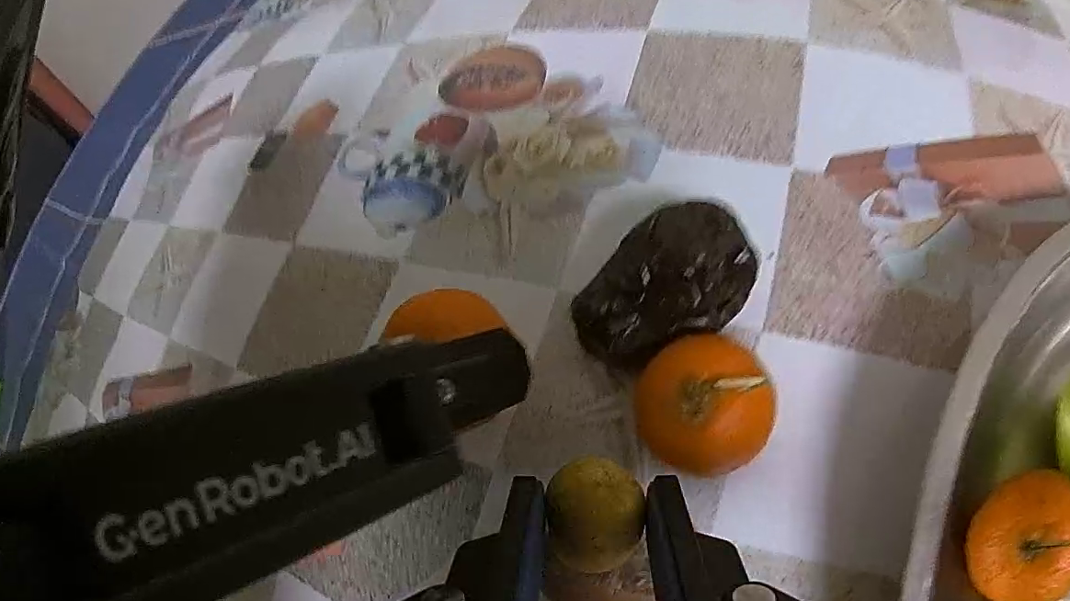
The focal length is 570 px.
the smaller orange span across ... 3.5 cm
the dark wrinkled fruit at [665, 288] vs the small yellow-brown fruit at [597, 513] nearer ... the small yellow-brown fruit
